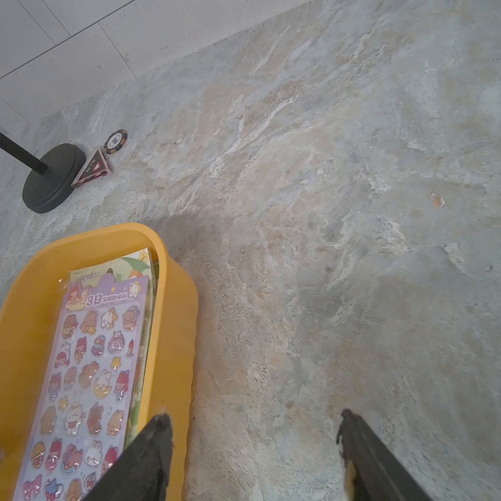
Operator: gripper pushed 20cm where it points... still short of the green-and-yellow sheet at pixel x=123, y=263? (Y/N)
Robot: N
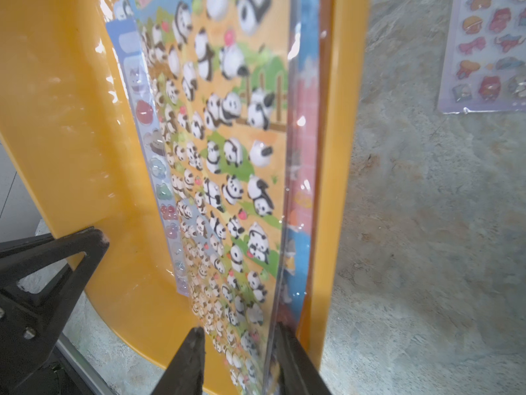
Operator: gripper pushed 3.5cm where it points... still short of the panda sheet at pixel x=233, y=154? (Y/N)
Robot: N
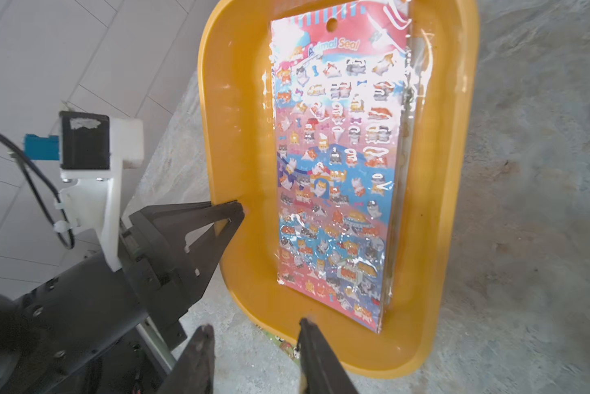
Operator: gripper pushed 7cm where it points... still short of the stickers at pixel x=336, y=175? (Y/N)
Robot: Y
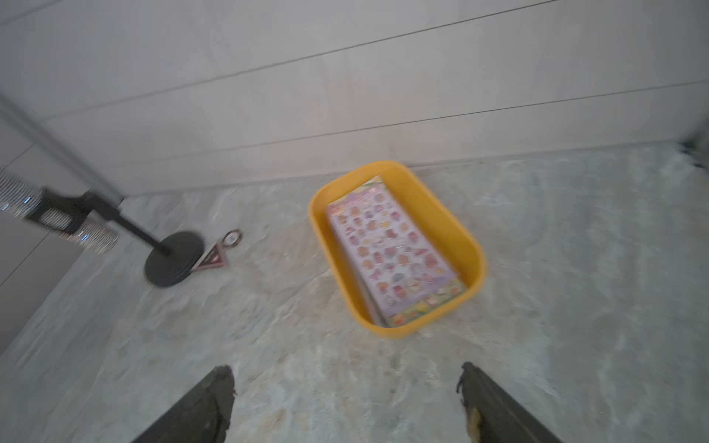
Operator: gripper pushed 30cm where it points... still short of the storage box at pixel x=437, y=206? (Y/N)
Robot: N
